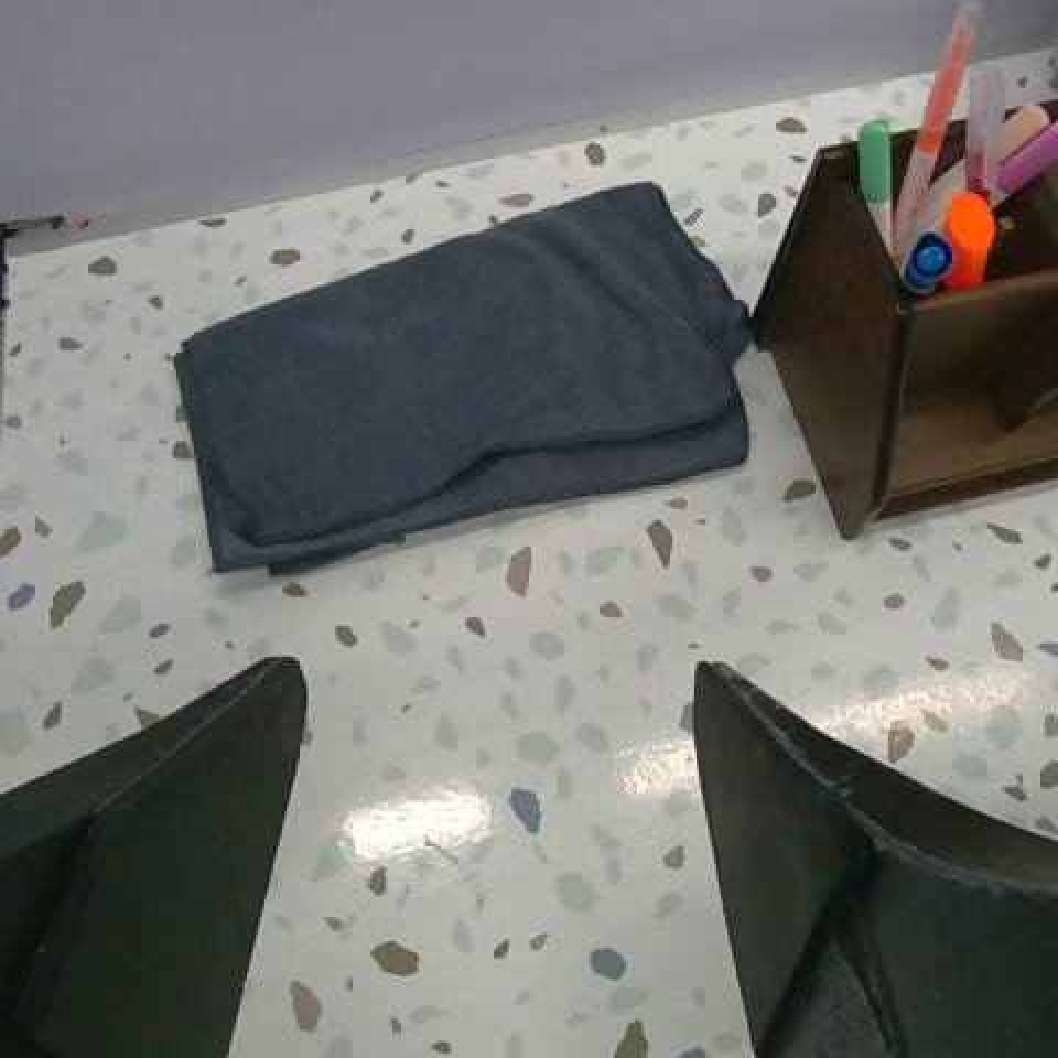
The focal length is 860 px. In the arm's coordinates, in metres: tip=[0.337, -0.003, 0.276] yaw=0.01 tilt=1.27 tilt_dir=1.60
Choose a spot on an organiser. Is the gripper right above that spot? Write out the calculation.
Organiser: pixel (953, 395)
Going straight down, the gripper lands at: (560, 830)
Gap right in the image ~ 0.196 m
Gap up in the image ~ 0.194 m
Image right, in the arm's axes = (cos(yaw), sin(yaw)) = (cos(0.01), sin(0.01)) = (1.000, 0.010)
Image up, in the arm's axes = (-sin(yaw), cos(yaw)) = (-0.010, 1.000)
Move = gap right * image right + gap up * image up = 0.196 * (1.000, 0.010) + 0.194 * (-0.010, 1.000) = (0.194, 0.196) m
Target = tip + move = (0.337, -0.003) + (0.194, 0.196) = (0.531, 0.193) m
Distance to move = sqrt(0.194**2 + 0.196**2) = 0.276 m
Lined up (within 0.02 m)? 0.276 >= 0.02, so no
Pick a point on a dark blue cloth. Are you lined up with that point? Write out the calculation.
Dark blue cloth: pixel (545, 358)
Going straight down, the gripper lands at: (560, 830)
Gap right in the image ~ -0.004 m
Gap up in the image ~ 0.246 m
Image right, in the arm's axes = (cos(yaw), sin(yaw)) = (cos(0.01), sin(0.01)) = (1.000, 0.010)
Image up, in the arm's axes = (-sin(yaw), cos(yaw)) = (-0.010, 1.000)
Move = gap right * image right + gap up * image up = -0.004 * (1.000, 0.010) + 0.246 * (-0.010, 1.000) = (-0.006, 0.246) m
Target = tip + move = (0.337, -0.003) + (-0.006, 0.246) = (0.331, 0.243) m
Distance to move = sqrt((-0.006)**2 + 0.246**2) = 0.246 m
Lined up (within 0.02 m)? 0.246 >= 0.02, so no
